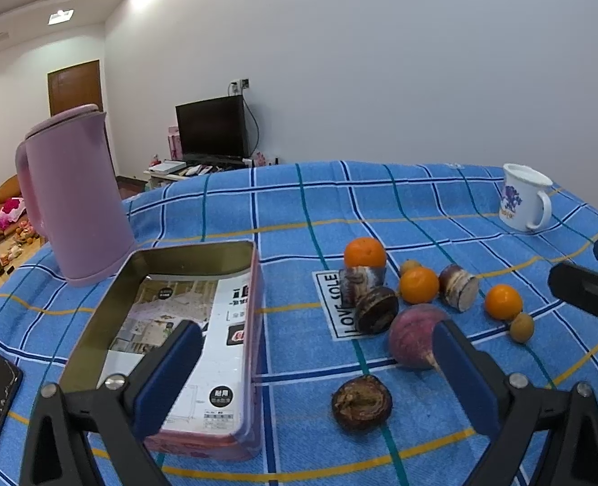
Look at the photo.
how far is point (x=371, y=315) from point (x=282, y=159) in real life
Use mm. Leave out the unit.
1696
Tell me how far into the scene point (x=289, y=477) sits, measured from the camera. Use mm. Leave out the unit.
125
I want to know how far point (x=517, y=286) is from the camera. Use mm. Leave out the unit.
248
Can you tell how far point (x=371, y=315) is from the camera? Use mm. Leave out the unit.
210
